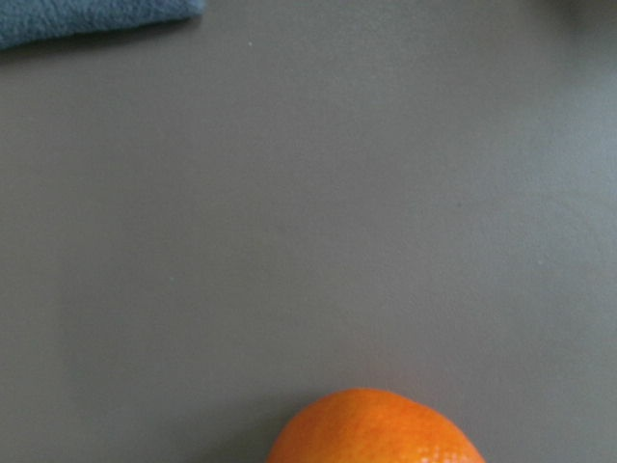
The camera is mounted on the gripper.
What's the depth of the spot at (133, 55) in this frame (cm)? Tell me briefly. Approximately 16.5 cm.
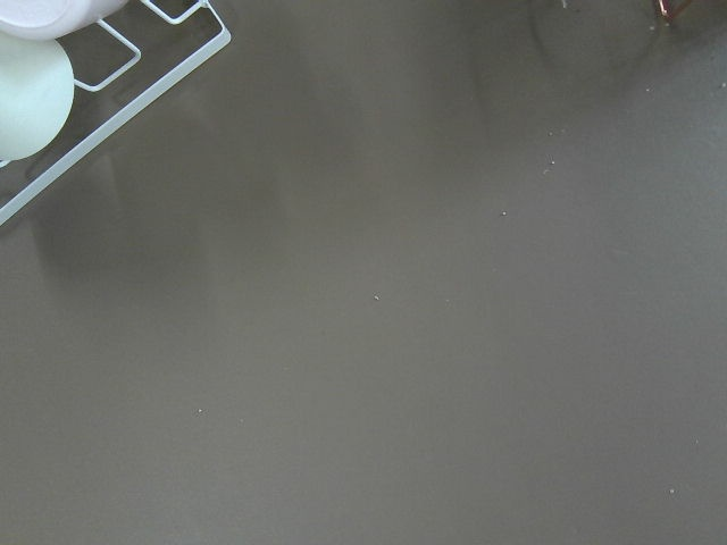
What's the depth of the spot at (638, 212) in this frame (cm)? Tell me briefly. Approximately 34.8 cm.
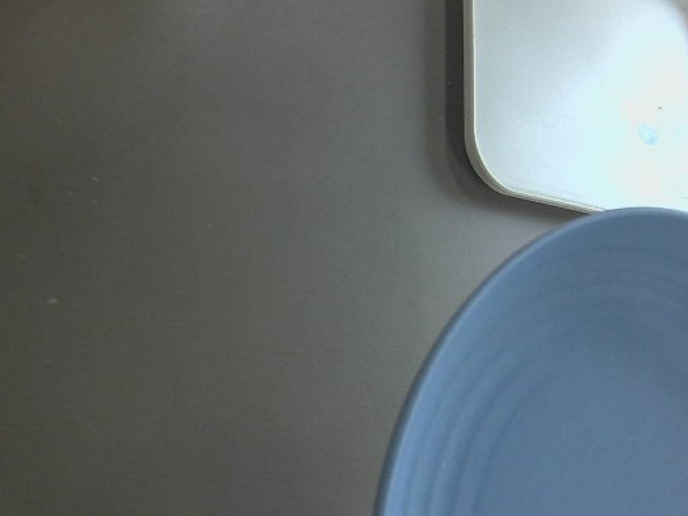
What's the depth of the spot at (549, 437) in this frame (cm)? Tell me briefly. Approximately 19.1 cm.
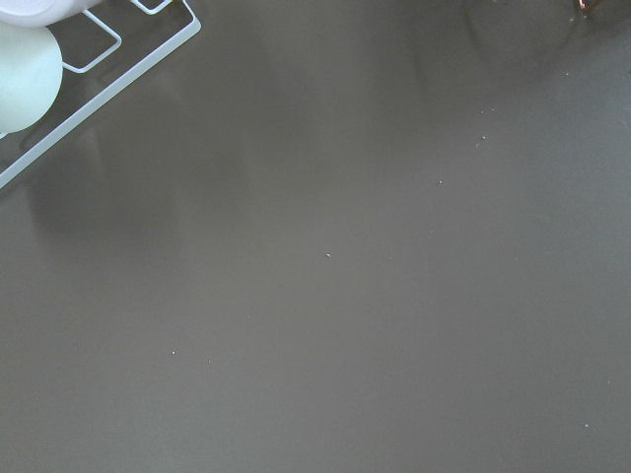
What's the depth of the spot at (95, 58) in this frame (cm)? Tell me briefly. Approximately 36.2 cm.
